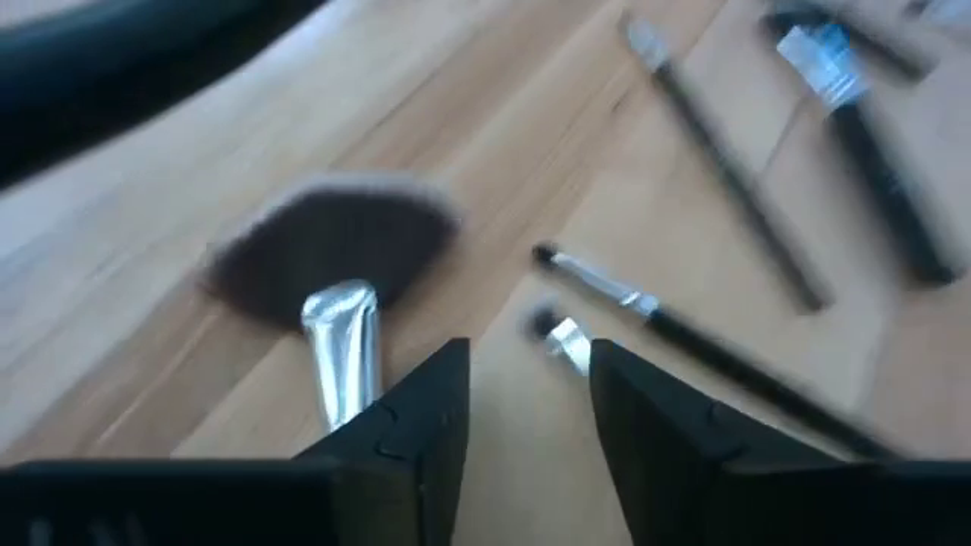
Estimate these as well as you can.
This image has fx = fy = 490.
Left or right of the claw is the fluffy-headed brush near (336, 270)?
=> left
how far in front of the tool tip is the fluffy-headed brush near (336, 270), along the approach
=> around 4.8 cm
